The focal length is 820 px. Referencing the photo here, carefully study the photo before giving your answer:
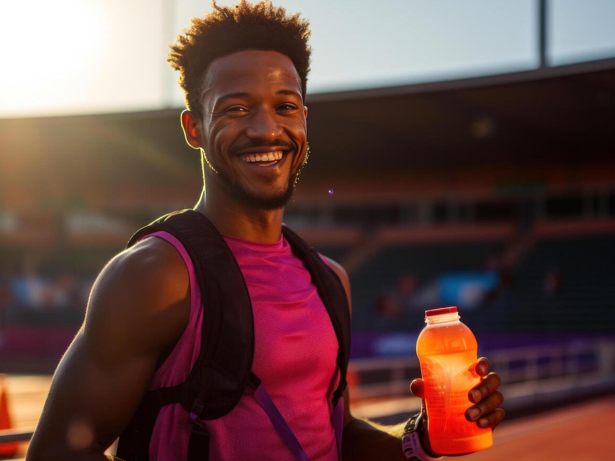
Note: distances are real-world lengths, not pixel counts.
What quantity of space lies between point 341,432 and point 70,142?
3051 centimetres

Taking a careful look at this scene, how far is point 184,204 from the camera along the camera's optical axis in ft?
132

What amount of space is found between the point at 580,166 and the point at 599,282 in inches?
257

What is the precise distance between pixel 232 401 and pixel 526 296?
29329 mm

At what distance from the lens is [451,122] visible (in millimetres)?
28674

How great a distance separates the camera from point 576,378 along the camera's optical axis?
19383 mm

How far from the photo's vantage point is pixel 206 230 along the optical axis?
2.26 meters

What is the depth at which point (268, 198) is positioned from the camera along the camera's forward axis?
240 centimetres

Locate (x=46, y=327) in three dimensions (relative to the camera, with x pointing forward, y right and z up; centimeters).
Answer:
(2919, -935, -349)

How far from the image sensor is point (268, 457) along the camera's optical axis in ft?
7.13

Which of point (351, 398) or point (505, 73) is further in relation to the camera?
point (505, 73)

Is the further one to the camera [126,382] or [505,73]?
[505,73]

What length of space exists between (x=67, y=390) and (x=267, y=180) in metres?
0.83

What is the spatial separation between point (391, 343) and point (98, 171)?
18.1 metres

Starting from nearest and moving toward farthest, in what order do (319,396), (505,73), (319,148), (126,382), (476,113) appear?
(126,382) → (319,396) → (505,73) → (476,113) → (319,148)

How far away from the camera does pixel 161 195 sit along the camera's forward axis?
40.9 meters

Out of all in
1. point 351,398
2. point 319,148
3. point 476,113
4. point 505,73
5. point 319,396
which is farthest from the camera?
point 319,148

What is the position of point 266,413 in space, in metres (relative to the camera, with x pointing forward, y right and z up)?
(2.17, -0.11, -0.49)

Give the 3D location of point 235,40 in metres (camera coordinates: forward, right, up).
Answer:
(2.41, -0.21, 0.56)

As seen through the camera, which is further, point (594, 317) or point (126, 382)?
point (594, 317)

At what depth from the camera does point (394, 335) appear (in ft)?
80.5

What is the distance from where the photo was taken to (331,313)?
97.3 inches

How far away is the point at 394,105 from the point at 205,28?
24.5 metres
